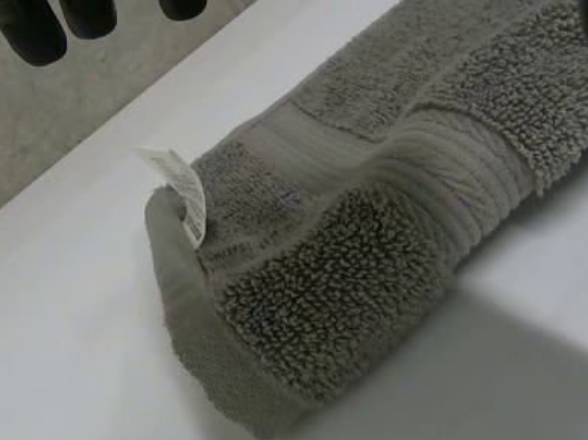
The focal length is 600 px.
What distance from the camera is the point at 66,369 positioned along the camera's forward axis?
0.880ft

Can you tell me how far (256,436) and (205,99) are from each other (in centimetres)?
34.1

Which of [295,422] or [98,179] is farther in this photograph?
[98,179]

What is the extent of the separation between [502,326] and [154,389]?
0.13 metres

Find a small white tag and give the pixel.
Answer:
[177,184]

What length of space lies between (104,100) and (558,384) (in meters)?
0.56

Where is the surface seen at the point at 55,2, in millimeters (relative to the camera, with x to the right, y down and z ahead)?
(-230, -211, 563)

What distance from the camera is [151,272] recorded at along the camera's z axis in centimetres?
29.4

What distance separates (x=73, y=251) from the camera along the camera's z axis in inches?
14.71

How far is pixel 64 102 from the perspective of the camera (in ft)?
1.95

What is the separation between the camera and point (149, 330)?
255mm

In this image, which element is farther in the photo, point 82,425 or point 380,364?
point 82,425

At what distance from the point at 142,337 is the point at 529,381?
0.16 meters

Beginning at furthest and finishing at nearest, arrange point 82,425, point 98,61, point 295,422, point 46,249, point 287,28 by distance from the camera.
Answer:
point 98,61
point 287,28
point 46,249
point 82,425
point 295,422

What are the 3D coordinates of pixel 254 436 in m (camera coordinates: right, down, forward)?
(-0.012, 0.063, 0.174)

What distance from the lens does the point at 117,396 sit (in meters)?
0.23

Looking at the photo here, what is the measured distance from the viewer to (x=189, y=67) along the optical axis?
0.59 metres

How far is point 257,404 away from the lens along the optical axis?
0.552 feet
